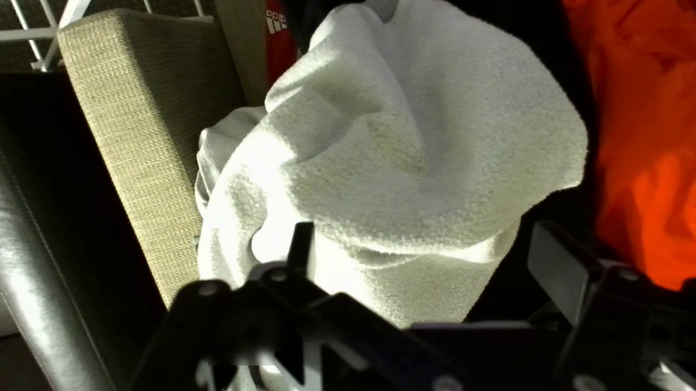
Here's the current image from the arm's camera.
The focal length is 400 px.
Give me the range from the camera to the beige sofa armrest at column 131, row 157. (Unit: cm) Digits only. 50.4
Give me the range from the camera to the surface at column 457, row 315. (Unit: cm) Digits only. 30.6
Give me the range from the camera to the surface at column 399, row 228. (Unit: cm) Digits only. 19.9
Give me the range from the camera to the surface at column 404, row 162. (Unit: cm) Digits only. 22.4
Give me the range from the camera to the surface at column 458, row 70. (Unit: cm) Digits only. 25.4
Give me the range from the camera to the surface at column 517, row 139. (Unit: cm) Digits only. 21.3
